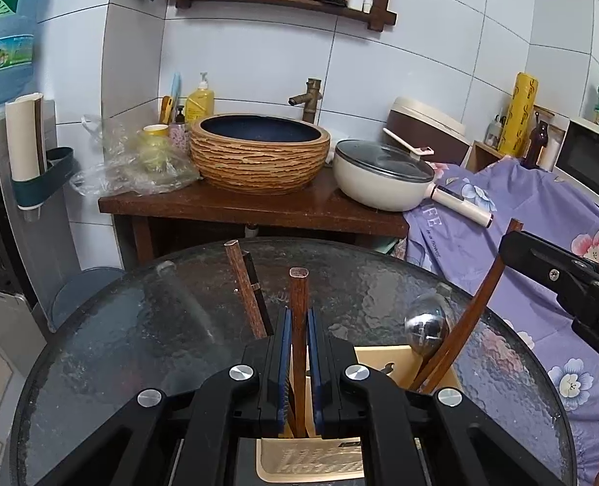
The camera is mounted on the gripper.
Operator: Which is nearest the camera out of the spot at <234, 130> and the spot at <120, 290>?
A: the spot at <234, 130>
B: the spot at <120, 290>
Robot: B
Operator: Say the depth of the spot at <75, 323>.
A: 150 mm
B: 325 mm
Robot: B
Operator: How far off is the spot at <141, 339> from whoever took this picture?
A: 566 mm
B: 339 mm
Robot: B
